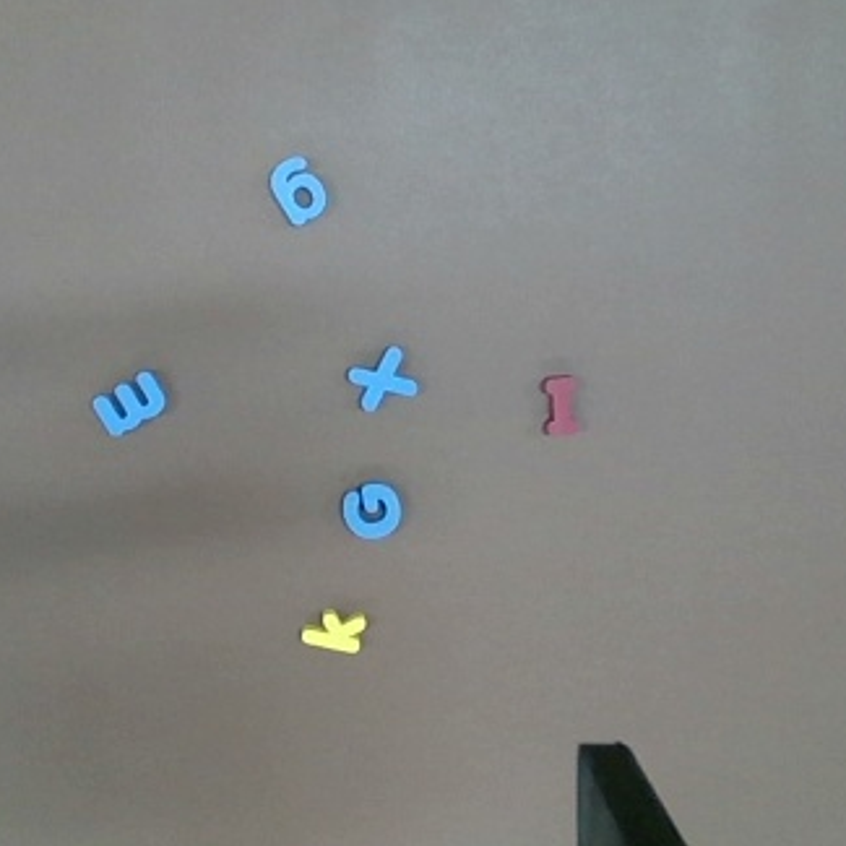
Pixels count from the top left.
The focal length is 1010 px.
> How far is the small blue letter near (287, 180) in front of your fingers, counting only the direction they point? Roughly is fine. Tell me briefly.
Looks like 38cm.
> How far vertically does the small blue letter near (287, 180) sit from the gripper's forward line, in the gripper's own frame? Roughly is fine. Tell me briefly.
It's 13cm up.
